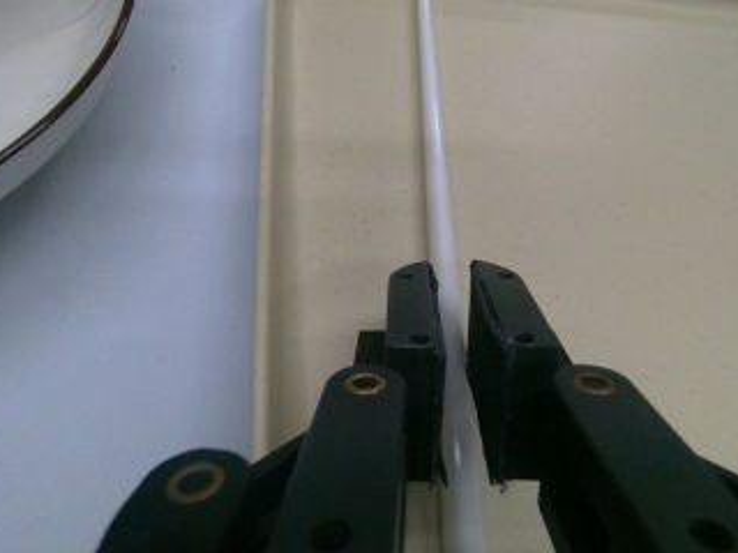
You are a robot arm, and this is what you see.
Between the white chopstick @ (434, 173) and the surface at (554, 374), the nearer to the camera turns out to be the surface at (554, 374).
The vector from the white chopstick @ (434, 173) to the surface at (100, 339) has a length of 0.090 m.
Measured in 3D, the distance from the surface at (300, 192) to the surface at (596, 385) is 0.087 m.
The surface at (568, 250) has a depth from the camera of 0.132 m.
The camera sees the surface at (596, 385) at a depth of 0.066 m.
The depth of the surface at (100, 339) is 0.107 m.
Out of the surface at (610, 176) and the surface at (222, 344), closest to the camera is the surface at (222, 344).
